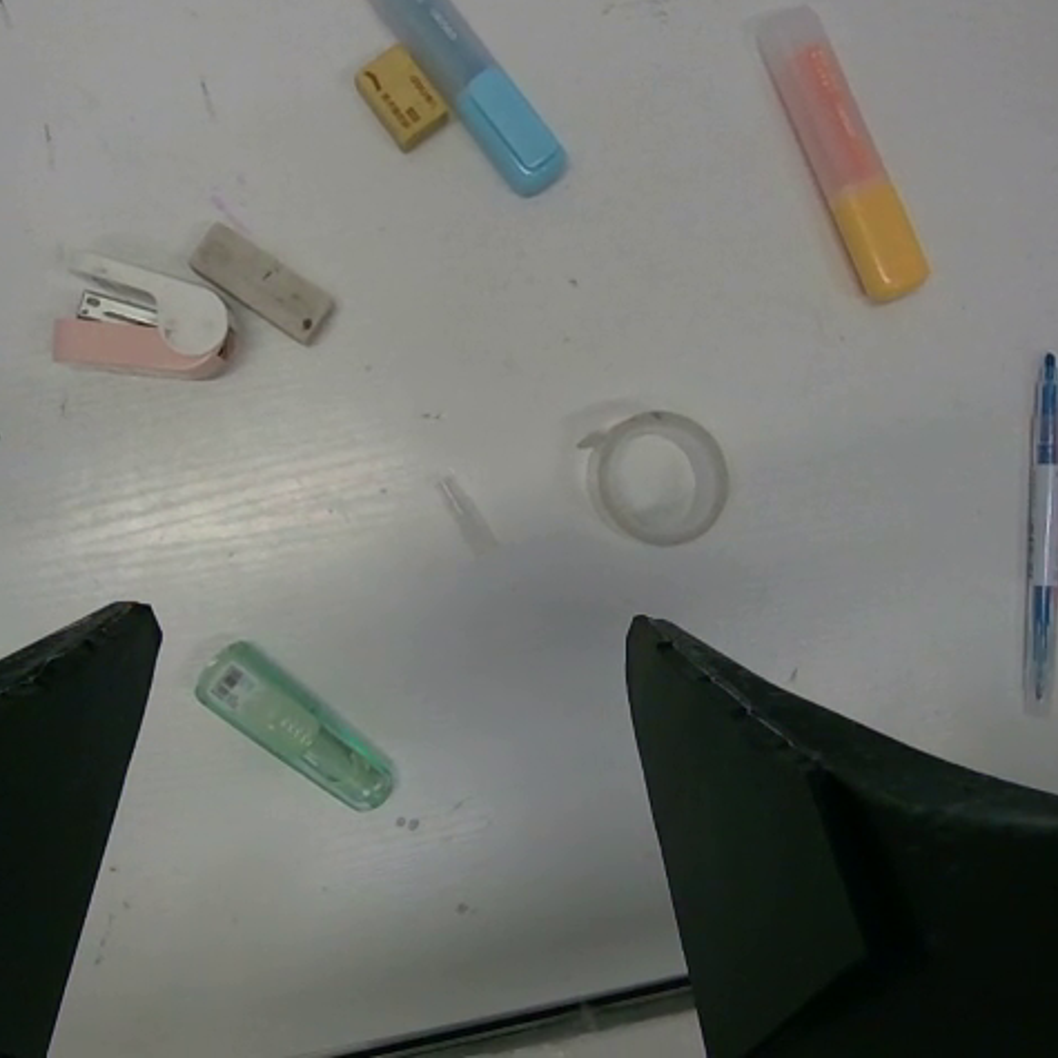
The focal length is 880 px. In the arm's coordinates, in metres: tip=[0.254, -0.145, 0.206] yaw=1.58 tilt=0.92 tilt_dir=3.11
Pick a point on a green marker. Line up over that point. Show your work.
Green marker: at (299, 731)
Where the gripper would land: (383, 590)
Error right in the image ≈ -0.031 m
Error up in the image ≈ -0.054 m
Image right, in the arm's axes = (cos(yaw), sin(yaw)) = (cos(1.58), sin(1.58)) = (-0.009, 1.000)
Image up, in the arm's axes = (-sin(yaw), cos(yaw)) = (-1.000, -0.009)
Move = error right · image right + error up · image up = -0.031 · (-0.009, 1.000) + (-0.054) · (-1.000, -0.009) = (0.054, -0.031) m
Target = tip + move = (0.254, -0.145) + (0.054, -0.031) = (0.308, -0.176) m
Length of the move = √(0.054² + (-0.031)²) = 0.062 m
Lined up to begin with (within 0.02 m)? 0.062 ≥ 0.02, so no
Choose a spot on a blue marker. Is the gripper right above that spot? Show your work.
Blue marker: at (477, 90)
Where the gripper would land: (383, 590)
Error right in the image ≈ 0.034 m
Error up in the image ≈ 0.189 m
Image right, in the arm's axes = (cos(yaw), sin(yaw)) = (cos(1.58), sin(1.58)) = (-0.009, 1.000)
Image up, in the arm's axes = (-sin(yaw), cos(yaw)) = (-1.000, -0.009)
Move = error right · image right + error up · image up = 0.034 · (-0.009, 1.000) + 0.189 · (-1.000, -0.009) = (-0.189, 0.032) m
Target = tip + move = (0.254, -0.145) + (-0.189, 0.032) = (0.065, -0.113) m
Length of the move = √((-0.189)² + 0.032²) = 0.192 m
Lined up (within 0.02 m)? 0.192 ≥ 0.02, so no
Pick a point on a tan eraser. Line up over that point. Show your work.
Tan eraser: at (404, 96)
Where the gripper would land: (383, 590)
Error right in the image ≈ 0.007 m
Error up in the image ≈ 0.187 m
Image right, in the arm's axes = (cos(yaw), sin(yaw)) = (cos(1.58), sin(1.58)) = (-0.009, 1.000)
Image up, in the arm's axes = (-sin(yaw), cos(yaw)) = (-1.000, -0.009)
Move = error right · image right + error up · image up = 0.007 · (-0.009, 1.000) + 0.187 · (-1.000, -0.009) = (-0.187, 0.005) m
Target = tip + move = (0.254, -0.145) + (-0.187, 0.005) = (0.067, -0.140) m
Length of the move = √((-0.187)² + 0.005²) = 0.187 m
Lined up to begin with (within 0.02 m)? 0.187 ≥ 0.02, so no
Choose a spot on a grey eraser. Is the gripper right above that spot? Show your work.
Grey eraser: at (261, 286)
Where the gripper would land: (383, 590)
Error right in the image ≈ -0.047 m
Error up in the image ≈ 0.114 m
Image right, in the arm's axes = (cos(yaw), sin(yaw)) = (cos(1.58), sin(1.58)) = (-0.009, 1.000)
Image up, in the arm's axes = (-sin(yaw), cos(yaw)) = (-1.000, -0.009)
Move = error right · image right + error up · image up = -0.047 · (-0.009, 1.000) + 0.114 · (-1.000, -0.009) = (-0.114, -0.048) m
Target = tip + move = (0.254, -0.145) + (-0.114, -0.048) = (0.140, -0.193) m
Length of the move = √((-0.114)² + (-0.048)²) = 0.124 m
Lined up (within 0.02 m)? 0.124 ≥ 0.02, so no
